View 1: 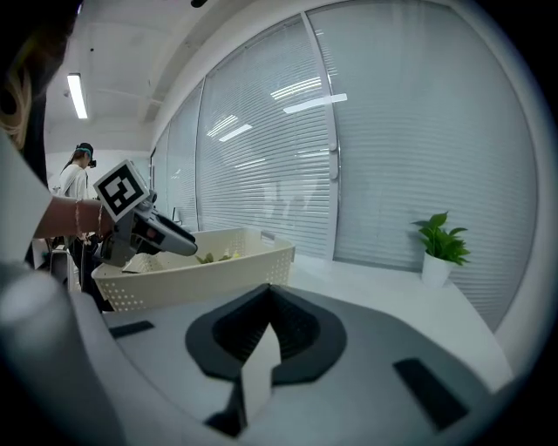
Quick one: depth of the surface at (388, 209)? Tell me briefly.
14.8 inches.

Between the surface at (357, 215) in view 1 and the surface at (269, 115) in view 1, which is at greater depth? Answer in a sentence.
My answer is the surface at (269, 115) in view 1.

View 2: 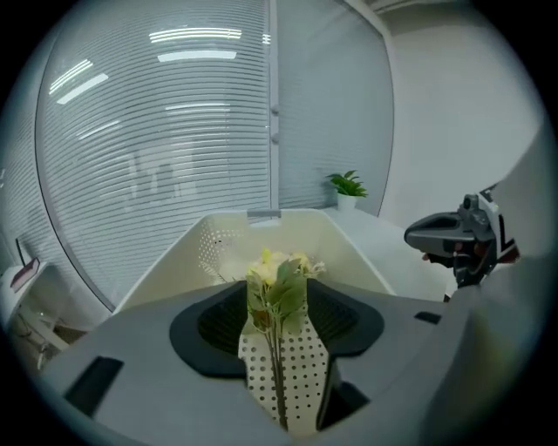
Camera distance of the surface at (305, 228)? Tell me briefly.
About 11.2 inches.

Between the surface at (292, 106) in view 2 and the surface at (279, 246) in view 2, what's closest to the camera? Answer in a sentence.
The surface at (279, 246) in view 2 is nearer the lens.

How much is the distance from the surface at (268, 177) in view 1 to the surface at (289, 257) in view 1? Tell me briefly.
Roughly 18.5 inches.

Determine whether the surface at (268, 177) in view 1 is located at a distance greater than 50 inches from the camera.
No.

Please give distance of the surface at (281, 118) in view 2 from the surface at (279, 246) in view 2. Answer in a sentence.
I get 18.2 inches.

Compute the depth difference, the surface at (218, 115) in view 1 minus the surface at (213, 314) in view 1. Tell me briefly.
By about 27.8 inches.

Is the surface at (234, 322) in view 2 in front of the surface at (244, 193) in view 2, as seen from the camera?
Yes.

